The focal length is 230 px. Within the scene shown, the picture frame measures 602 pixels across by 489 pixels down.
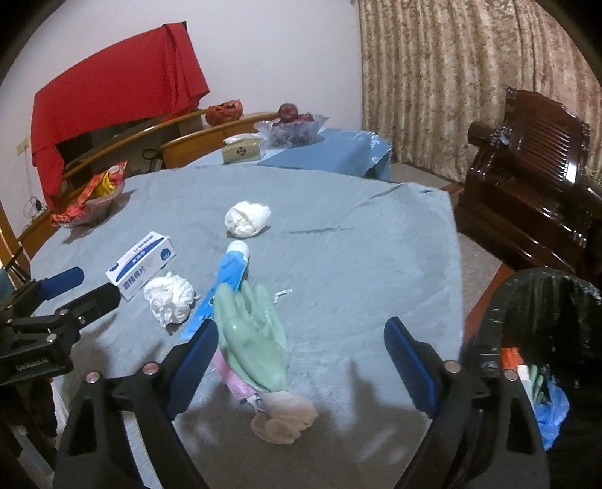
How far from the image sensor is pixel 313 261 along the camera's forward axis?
0.851 ft

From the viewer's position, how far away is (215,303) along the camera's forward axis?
0.164 meters

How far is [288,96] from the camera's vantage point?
5.345 feet

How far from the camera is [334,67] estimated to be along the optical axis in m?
1.657

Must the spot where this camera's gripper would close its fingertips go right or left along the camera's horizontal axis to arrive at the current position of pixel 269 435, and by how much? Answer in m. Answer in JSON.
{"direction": "left", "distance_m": 0.021}

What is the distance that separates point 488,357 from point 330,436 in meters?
0.126

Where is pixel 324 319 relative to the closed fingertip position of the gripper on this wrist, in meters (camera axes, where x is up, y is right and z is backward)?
(-0.018, 0.019, -0.069)

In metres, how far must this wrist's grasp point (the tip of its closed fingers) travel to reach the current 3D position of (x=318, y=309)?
0.080

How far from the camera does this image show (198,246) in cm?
31.1

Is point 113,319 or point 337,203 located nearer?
point 113,319

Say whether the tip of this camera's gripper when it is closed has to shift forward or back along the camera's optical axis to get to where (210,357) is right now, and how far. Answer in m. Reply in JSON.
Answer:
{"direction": "back", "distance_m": 0.033}

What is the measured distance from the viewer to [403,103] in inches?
65.97

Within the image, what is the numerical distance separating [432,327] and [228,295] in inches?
6.43

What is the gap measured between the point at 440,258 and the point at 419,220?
86mm

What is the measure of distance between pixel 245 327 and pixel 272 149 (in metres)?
0.697

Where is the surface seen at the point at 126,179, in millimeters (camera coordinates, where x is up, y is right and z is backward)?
(354, -800, -792)

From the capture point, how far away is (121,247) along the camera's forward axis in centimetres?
34.2

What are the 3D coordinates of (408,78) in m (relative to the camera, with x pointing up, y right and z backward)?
(1.633, 0.977, -1.468)

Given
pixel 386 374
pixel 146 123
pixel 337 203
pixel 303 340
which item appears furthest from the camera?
pixel 146 123

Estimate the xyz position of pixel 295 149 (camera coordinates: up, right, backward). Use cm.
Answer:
(34.0, -1.8, -67.8)

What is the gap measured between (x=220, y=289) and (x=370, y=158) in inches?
33.34

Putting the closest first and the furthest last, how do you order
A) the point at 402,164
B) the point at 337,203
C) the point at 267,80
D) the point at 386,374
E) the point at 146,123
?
1. the point at 386,374
2. the point at 337,203
3. the point at 146,123
4. the point at 267,80
5. the point at 402,164

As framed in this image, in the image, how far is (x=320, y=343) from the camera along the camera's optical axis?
0.180 m

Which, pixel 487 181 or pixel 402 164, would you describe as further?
pixel 402 164

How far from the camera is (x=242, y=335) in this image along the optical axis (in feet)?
0.456

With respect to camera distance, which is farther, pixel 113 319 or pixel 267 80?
pixel 267 80

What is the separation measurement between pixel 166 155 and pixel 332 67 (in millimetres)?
1731
